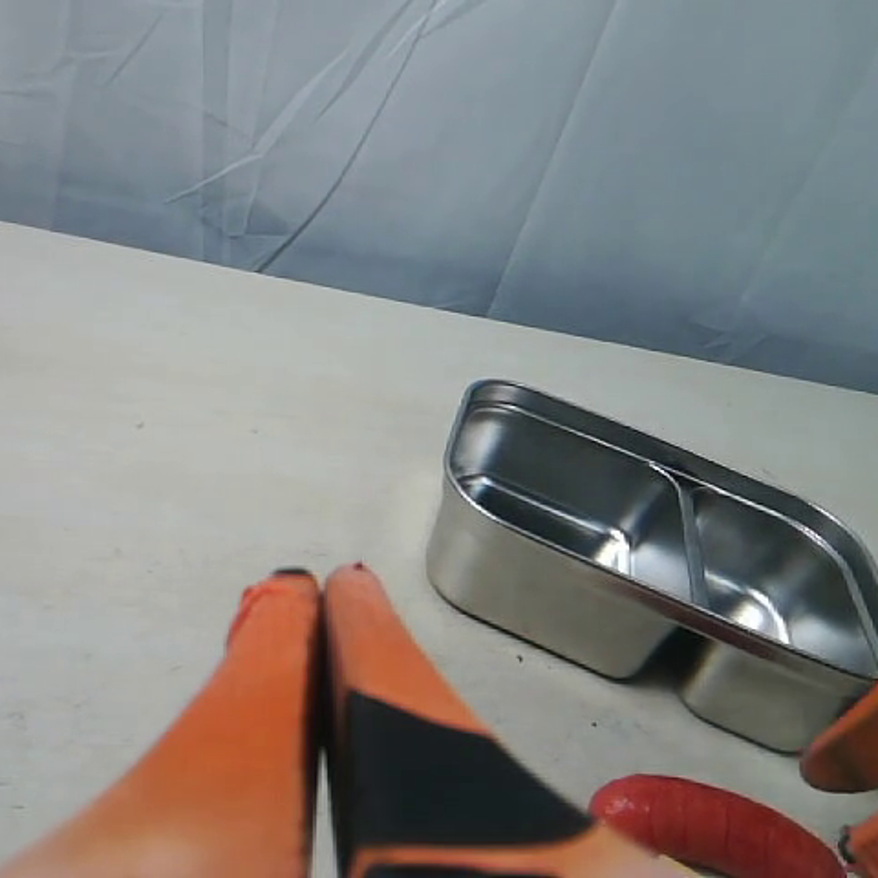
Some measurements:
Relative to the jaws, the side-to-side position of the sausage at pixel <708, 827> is 14 cm to the right.
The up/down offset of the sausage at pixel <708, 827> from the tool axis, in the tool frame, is 18 cm down.
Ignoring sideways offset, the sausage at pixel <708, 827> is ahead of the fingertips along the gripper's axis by 14 cm.
